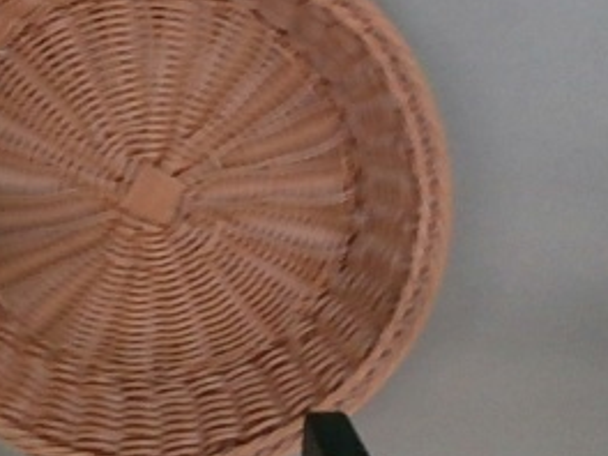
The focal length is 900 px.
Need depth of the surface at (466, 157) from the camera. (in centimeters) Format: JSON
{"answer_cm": 50.4}
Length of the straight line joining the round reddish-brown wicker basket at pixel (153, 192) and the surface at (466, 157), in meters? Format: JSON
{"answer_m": 0.171}
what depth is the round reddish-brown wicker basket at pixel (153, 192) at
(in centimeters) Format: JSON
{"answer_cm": 47.0}
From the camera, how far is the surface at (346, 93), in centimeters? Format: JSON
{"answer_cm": 46.0}
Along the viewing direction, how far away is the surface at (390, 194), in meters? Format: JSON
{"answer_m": 0.466}
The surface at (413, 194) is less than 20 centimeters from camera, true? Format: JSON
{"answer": false}
